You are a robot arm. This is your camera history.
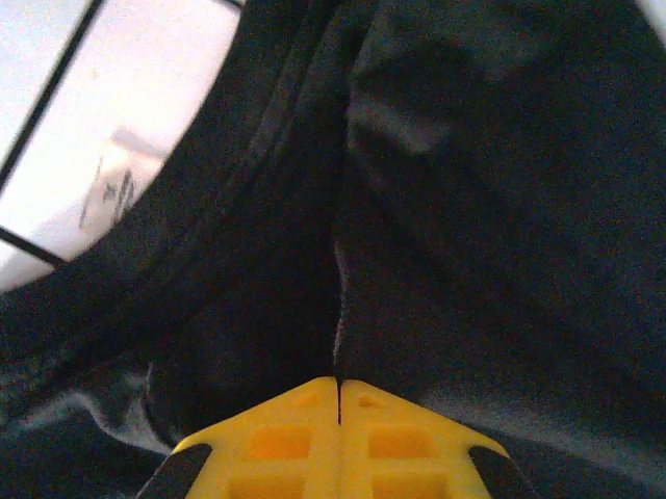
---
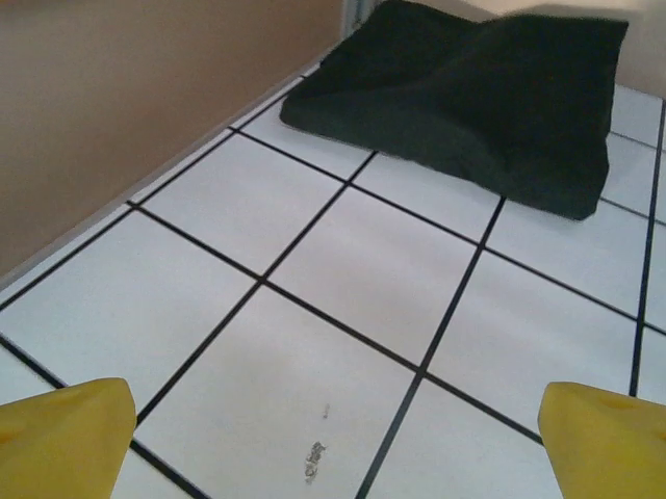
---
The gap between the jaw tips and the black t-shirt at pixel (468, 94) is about 27.4 centimetres.
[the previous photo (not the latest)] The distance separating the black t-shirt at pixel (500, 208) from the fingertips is 8.2 centimetres.
